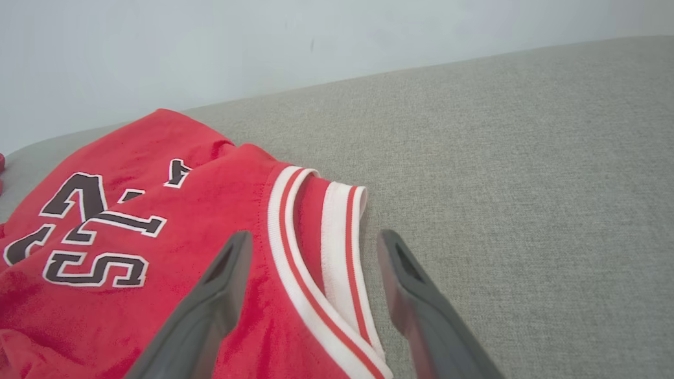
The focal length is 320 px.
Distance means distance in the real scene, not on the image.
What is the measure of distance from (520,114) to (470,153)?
5.8 cm

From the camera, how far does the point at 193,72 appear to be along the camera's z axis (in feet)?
1.805

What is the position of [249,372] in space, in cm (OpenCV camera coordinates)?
(-4.0, 8.3, 13.8)

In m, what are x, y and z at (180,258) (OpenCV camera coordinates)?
(-0.091, 0.040, 0.178)

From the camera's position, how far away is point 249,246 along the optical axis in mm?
100

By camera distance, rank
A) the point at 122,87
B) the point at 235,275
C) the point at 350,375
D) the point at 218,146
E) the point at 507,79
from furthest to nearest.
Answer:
the point at 122,87, the point at 507,79, the point at 218,146, the point at 350,375, the point at 235,275

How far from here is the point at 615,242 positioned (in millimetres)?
160

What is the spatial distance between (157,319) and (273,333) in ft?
0.229

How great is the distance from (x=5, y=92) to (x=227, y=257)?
2.952 feet

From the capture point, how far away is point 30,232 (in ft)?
0.701

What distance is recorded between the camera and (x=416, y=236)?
18.5 centimetres

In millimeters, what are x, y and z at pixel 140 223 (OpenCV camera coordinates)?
(-117, 21, 183)

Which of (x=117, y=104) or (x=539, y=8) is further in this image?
(x=117, y=104)

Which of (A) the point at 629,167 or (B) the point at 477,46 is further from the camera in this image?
(B) the point at 477,46

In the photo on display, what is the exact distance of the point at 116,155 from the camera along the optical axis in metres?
0.254

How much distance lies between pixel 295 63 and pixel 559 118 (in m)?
0.395

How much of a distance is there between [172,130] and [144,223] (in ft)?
0.405

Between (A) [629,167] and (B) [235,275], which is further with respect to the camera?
(A) [629,167]

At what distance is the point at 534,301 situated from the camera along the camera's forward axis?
14.9 cm

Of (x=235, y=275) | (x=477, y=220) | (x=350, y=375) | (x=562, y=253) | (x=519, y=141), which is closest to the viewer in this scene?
(x=235, y=275)

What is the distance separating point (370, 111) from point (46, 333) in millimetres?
284

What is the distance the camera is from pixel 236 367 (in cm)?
14.1

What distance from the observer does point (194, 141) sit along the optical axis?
26.6cm
